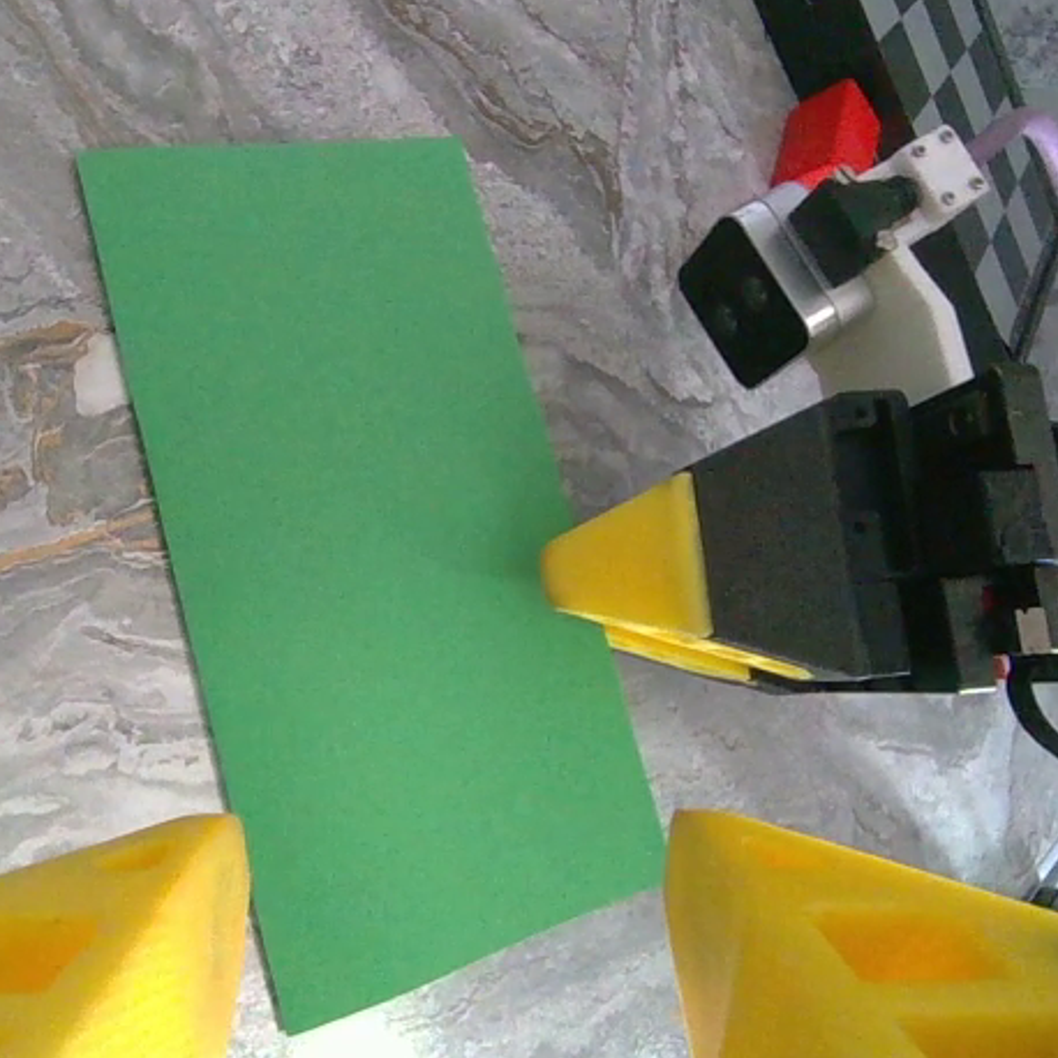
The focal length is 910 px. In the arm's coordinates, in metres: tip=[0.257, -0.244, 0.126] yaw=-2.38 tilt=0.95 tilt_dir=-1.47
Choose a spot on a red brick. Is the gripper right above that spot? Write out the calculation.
Red brick: at (828, 137)
Spot straight below the gripper: (79, 812)
Error right in the picture ≈ 0.277 m
Error up in the picture ≈ 0.268 m
Picture right, in the arm's axes = (cos(yaw), sin(yaw)) = (cos(-2.38), sin(-2.38)) = (-0.724, -0.690)
Picture up, in the arm's axes = (-sin(yaw), cos(yaw)) = (0.690, -0.724)
Move = error right × picture right + error up × picture up = 0.277 × (-0.724, -0.690) + 0.268 × (0.690, -0.724) = (-0.016, -0.385) m
Goal = tip + move = (0.257, -0.244) + (-0.016, -0.385) = (0.241, -0.629) m
Distance to move = √((-0.016)² + (-0.385)²) = 0.385 m
Lined up (within 0.02 m)? 0.385 ≥ 0.02, so no
